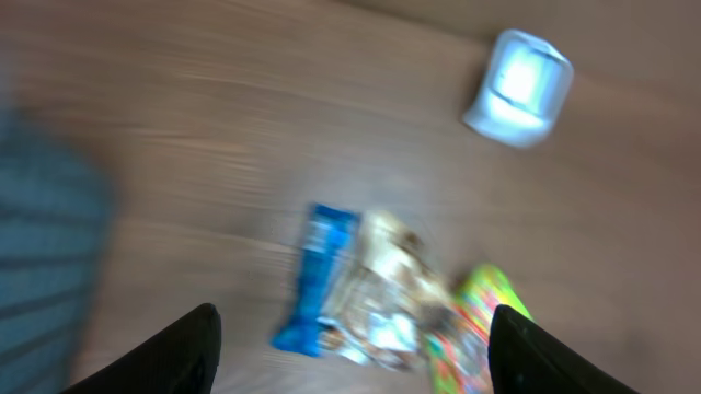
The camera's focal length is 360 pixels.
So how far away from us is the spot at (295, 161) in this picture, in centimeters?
Around 49.9 cm
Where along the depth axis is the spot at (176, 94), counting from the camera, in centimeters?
Around 48.7 cm
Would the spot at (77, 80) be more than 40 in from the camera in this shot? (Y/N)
N
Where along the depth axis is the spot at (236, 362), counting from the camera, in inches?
Around 17.5 in
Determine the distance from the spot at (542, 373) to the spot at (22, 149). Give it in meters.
Around 0.595 m
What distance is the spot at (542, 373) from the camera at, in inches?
Around 2.8 in
